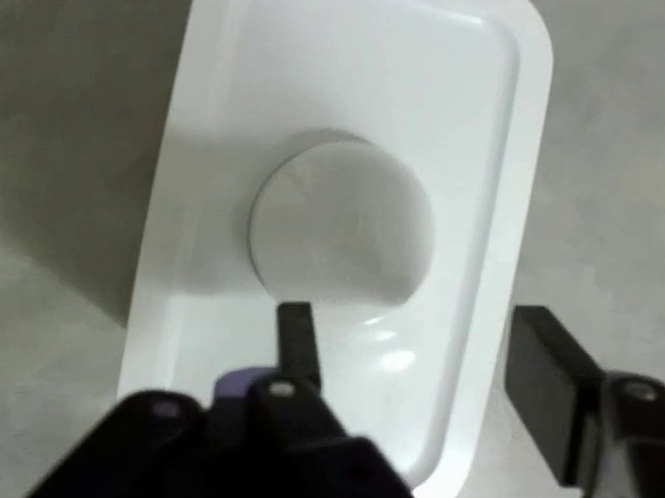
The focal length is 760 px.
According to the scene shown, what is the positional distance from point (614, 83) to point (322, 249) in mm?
258

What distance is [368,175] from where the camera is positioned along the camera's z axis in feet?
0.71

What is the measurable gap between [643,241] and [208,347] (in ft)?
0.93

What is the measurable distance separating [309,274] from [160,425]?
0.352 feet

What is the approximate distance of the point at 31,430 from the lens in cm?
35.7

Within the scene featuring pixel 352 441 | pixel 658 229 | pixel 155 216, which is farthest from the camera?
pixel 658 229

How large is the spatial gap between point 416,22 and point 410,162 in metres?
0.04

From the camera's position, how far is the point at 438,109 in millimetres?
220

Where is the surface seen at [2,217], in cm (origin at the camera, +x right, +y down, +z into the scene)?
(-15.6, -1.5, 35.1)

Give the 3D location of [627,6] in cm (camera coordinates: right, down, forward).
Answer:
(15.1, -12.5, 40.7)

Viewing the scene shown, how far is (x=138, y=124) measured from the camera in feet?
1.19

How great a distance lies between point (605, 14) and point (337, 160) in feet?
0.83

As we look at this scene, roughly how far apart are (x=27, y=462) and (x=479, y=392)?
23.6 cm

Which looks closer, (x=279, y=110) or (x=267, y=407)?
(x=267, y=407)

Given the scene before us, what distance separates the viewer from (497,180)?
0.23 metres

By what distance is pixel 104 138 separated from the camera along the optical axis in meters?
0.36

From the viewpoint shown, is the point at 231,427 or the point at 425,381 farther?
the point at 425,381

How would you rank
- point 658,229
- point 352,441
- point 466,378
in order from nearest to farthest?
point 352,441
point 466,378
point 658,229

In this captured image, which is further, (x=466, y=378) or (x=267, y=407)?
(x=466, y=378)

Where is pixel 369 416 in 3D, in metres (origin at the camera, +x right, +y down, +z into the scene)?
(0.011, 0.049, 0.223)

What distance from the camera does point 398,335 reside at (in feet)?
0.73

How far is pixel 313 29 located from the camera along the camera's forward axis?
211mm

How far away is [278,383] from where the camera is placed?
0.12m
